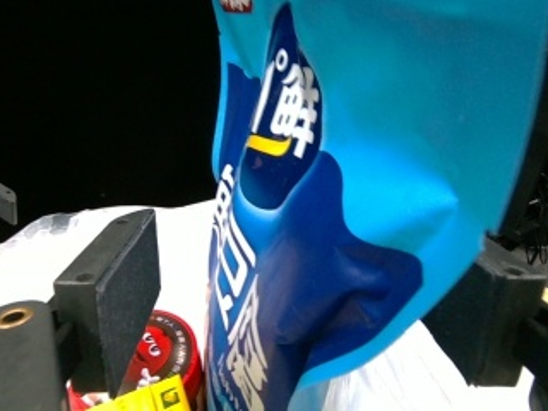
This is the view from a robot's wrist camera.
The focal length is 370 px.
1. what depth is the point at (x=120, y=259) at
Answer in centimetres.
Around 7.5 cm.
2. Depth estimate for the point at (x=535, y=156), please. Answer in centimetres.
Around 131.4 cm.
3. Guess how far the point at (x=526, y=279) is from the lens. Answer in centimetres.
Around 6.9 cm.
4. Is it the point at (x=141, y=286) or the point at (x=391, y=161) that's farther from the camera?
The point at (x=141, y=286).
5. I want to know how far the point at (x=220, y=250) is from the camera. Answer in centimetres.
Around 16.0 cm.
6. From the camera's point of view, is the point at (x=141, y=370) more than 30 cm away?
No.
7. For the log: distance between the point at (x=141, y=370) and the point at (x=120, y=259) in centimetres?
Around 12.7 cm.
